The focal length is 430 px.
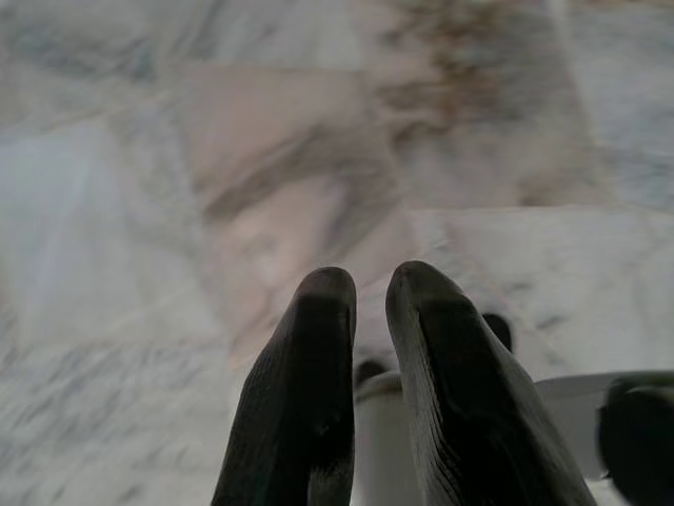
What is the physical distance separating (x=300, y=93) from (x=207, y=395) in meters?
0.530

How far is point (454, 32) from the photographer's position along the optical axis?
850 mm

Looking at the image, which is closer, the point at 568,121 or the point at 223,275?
the point at 223,275

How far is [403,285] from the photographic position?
93 mm

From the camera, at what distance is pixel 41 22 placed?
84.5 centimetres

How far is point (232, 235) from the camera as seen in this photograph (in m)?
0.683

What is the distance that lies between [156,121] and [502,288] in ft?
2.103

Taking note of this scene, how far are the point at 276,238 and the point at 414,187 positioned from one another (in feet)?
0.805

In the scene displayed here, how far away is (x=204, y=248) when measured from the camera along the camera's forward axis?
681 mm

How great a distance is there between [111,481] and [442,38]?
978 millimetres

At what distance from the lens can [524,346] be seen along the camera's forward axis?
26.74 inches

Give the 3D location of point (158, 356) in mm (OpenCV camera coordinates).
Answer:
(-286, 158, 669)

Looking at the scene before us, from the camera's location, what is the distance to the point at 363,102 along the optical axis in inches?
29.93

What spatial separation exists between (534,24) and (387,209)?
0.543 metres

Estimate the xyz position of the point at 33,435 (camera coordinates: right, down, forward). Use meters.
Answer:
(-0.479, 0.279, 0.663)

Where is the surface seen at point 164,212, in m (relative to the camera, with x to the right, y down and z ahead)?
(-0.284, -0.070, 0.687)

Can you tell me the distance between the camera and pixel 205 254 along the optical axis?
0.680m

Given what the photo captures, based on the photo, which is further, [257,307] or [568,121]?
[568,121]

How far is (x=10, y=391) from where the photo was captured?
0.666 meters

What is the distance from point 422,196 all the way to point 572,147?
0.365 m
